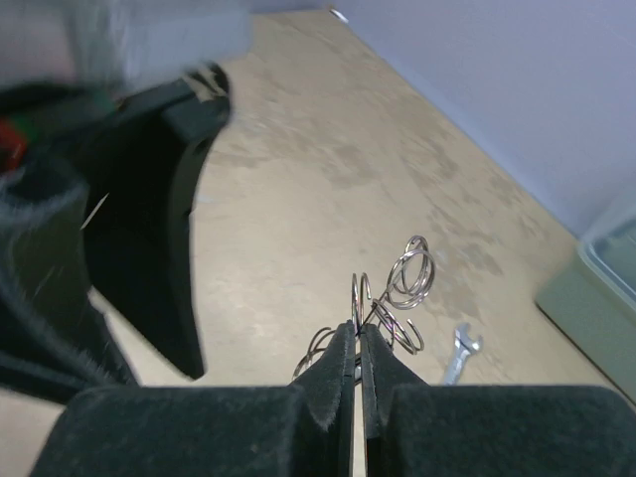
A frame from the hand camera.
(1) The spot at x=410, y=170 vs the spot at x=11, y=137, which is nearer the lens? Answer in JSON.
Solution: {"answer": "spot at x=11, y=137"}
(2) Let me know the depth of the spot at x=91, y=207. Report lengths in centimeters. No need to be exact. Answer in JSON.
Solution: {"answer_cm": 16}
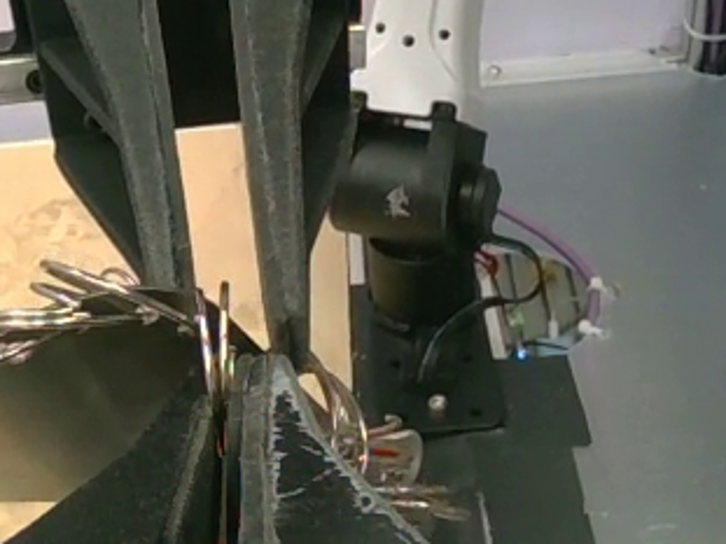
(3) The spot at x=194, y=141 vs the spot at x=650, y=374, which is nearer the lens? Answer in JSON.
Solution: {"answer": "spot at x=650, y=374"}
(4) Let me know the depth of the spot at x=444, y=304. Report lengths in centimeters. No need to be exact. Answer in JSON.
Solution: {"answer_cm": 57}
